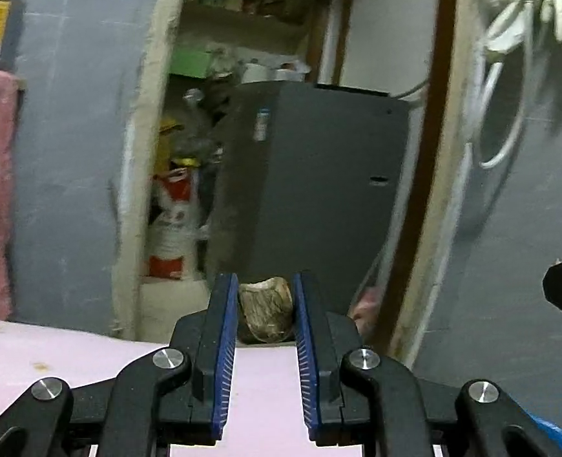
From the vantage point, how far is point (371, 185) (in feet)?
4.19

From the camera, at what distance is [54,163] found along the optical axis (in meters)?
0.61

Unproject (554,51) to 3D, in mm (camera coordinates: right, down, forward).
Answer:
(659, -391, 704)

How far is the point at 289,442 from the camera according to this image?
10.46 inches

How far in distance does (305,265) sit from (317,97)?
0.52 m

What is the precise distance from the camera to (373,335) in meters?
1.14

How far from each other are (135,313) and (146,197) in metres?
0.25

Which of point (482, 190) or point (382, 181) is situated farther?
point (382, 181)

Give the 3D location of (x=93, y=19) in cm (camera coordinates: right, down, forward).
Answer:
(-32.7, -35.7, 56.3)

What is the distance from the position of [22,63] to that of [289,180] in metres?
0.79

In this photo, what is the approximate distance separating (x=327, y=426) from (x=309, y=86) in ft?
3.70

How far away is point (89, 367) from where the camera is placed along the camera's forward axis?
0.29 meters

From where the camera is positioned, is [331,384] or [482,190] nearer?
[331,384]

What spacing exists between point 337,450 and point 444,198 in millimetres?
796

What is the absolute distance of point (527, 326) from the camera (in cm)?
77.7

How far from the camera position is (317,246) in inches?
49.52

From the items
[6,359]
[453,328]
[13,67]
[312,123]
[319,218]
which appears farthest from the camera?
[319,218]

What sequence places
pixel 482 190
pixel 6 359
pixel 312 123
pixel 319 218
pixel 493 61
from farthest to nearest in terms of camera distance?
pixel 319 218 → pixel 312 123 → pixel 482 190 → pixel 493 61 → pixel 6 359

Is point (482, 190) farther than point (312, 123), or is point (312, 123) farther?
point (312, 123)

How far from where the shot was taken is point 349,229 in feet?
4.22

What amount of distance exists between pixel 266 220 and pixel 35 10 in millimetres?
835

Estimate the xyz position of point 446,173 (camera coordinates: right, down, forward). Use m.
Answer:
(0.410, -0.127, 0.917)

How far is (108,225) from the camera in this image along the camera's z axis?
0.68m
